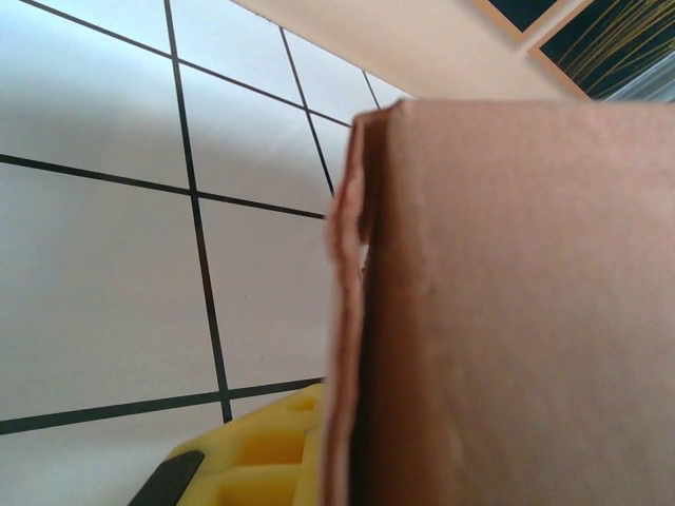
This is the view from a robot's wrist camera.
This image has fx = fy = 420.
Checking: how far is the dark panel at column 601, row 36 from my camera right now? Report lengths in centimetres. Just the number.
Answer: 51.7
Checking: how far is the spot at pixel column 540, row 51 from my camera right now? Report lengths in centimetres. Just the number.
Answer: 51.0
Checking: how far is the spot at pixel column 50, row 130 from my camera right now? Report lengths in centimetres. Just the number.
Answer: 17.7
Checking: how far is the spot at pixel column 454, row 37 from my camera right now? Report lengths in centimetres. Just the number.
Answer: 45.3
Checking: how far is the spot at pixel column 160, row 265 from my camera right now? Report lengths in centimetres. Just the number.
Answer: 17.8
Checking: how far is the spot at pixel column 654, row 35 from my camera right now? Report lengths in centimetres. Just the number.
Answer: 53.8
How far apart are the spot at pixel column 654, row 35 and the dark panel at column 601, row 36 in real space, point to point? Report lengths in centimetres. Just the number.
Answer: 8.5
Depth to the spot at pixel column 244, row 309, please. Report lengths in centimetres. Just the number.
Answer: 19.3
